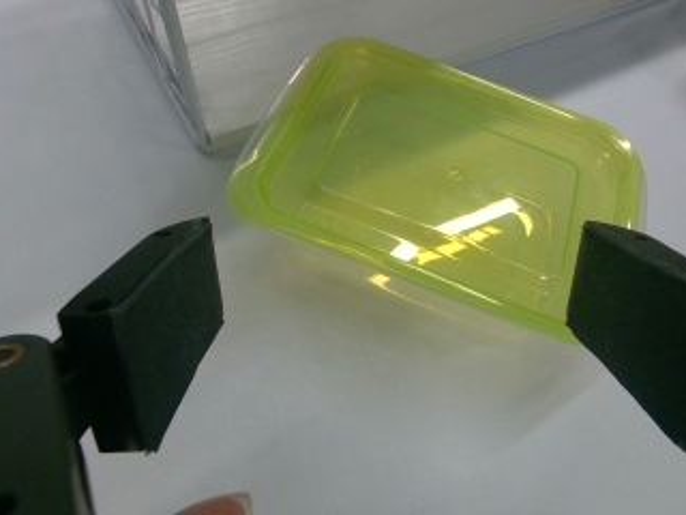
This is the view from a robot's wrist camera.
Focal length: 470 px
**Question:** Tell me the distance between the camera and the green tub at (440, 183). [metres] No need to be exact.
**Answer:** 0.19

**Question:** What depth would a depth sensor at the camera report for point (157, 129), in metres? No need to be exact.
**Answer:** 0.24

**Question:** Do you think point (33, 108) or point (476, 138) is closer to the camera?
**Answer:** point (476, 138)

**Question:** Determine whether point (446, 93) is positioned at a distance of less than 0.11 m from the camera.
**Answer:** No.

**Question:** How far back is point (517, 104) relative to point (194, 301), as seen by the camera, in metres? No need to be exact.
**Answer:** 0.11

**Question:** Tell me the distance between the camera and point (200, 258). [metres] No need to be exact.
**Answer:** 0.10

